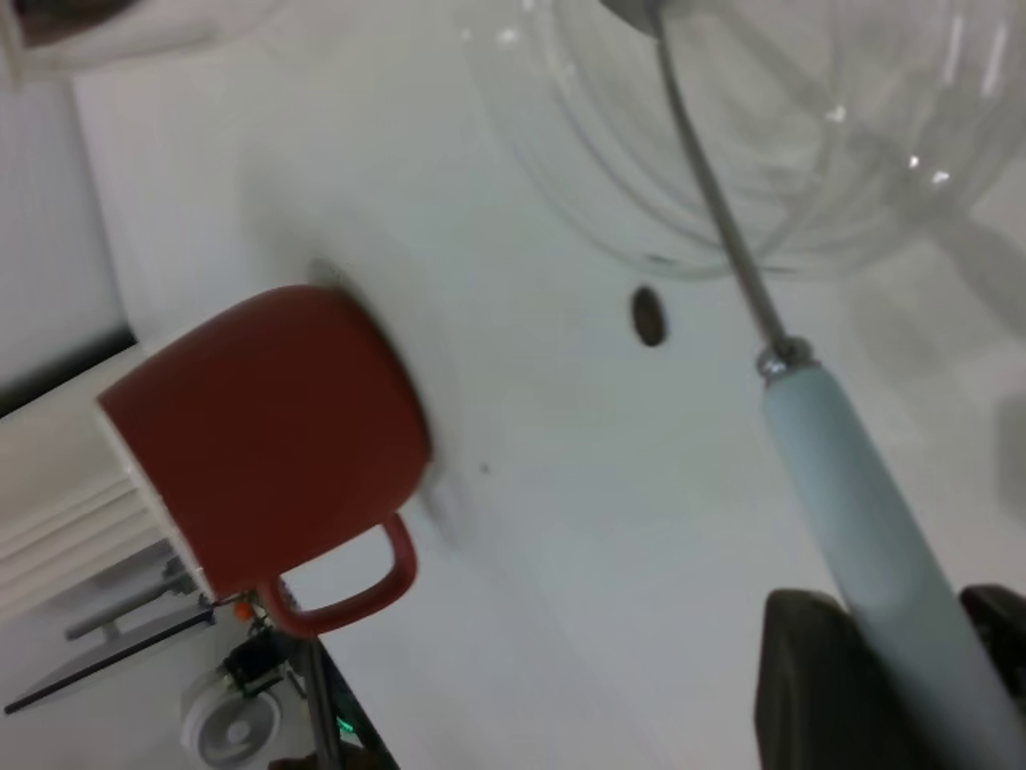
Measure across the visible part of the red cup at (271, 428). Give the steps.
Real size ≈ 12.6 cm
Edges: (207, 321), (380, 610)
Size in pixels = √((380 − 207)² + (610 − 321)²) = 337 px
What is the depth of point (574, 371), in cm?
23.4
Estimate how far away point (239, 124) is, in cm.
35.1
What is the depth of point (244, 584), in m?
0.319
